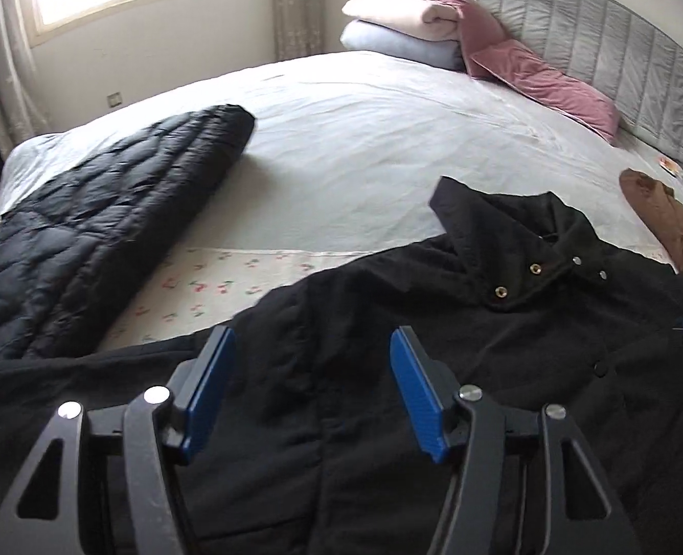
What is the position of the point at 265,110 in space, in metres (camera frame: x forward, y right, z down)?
(0.593, -0.158, -0.355)

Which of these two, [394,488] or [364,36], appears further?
[364,36]

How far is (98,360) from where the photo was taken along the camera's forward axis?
168 millimetres

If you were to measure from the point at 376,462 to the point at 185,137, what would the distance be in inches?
16.10

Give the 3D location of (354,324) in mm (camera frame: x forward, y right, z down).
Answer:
(219, 9, 33)

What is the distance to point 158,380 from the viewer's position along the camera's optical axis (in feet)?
0.582

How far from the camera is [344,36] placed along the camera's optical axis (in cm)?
122.7

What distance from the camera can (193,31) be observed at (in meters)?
1.267

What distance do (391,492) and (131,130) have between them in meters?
0.784

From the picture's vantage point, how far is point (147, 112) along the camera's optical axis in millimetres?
619

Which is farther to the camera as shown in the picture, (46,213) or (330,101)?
(330,101)

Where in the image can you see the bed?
(376, 138)

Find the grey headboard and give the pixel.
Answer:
(630, 60)

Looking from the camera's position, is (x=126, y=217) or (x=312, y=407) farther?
(x=126, y=217)

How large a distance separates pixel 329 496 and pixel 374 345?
105 mm

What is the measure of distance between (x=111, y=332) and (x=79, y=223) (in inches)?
5.01

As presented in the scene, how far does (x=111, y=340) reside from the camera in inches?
8.82

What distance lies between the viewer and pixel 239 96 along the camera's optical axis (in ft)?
2.188

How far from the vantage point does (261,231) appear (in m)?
0.336
